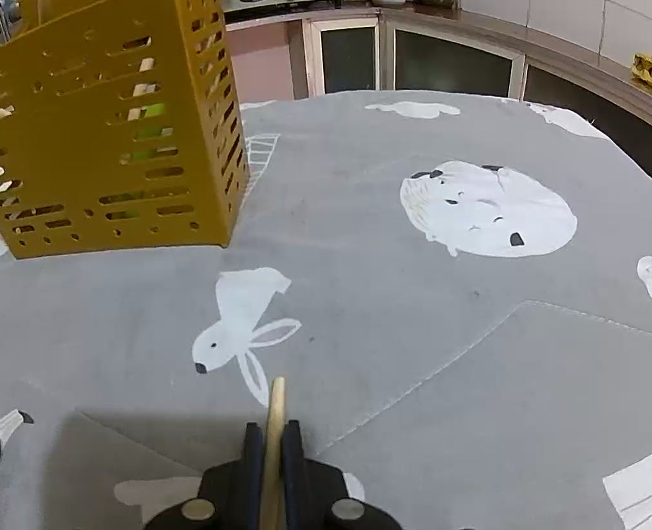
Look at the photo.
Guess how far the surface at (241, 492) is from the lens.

7.9 centimeters.

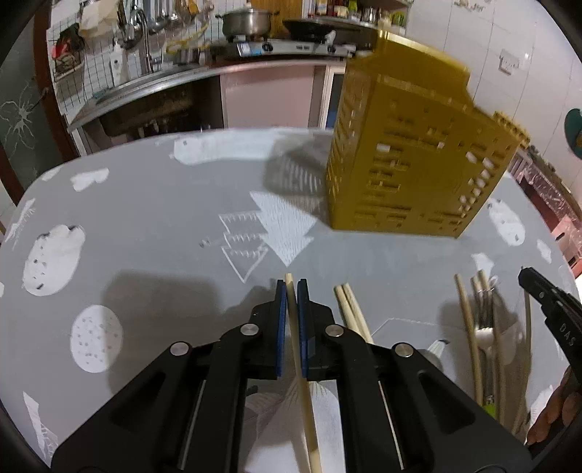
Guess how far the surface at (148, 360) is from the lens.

10.8 centimeters.

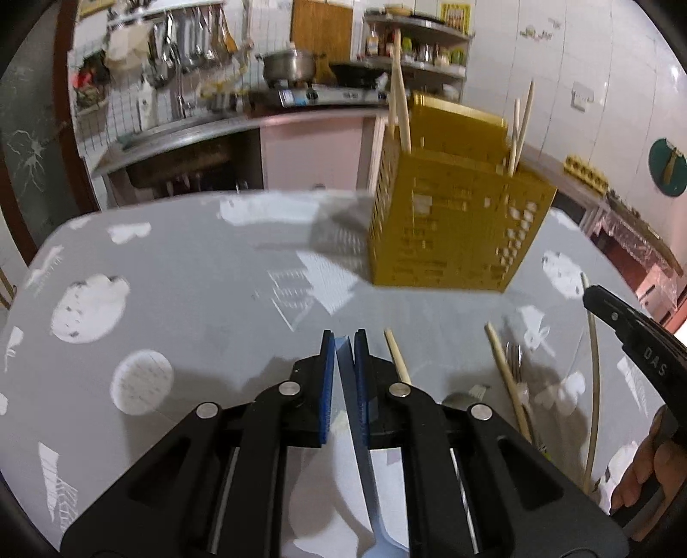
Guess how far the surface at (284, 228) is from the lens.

29.1 centimeters.

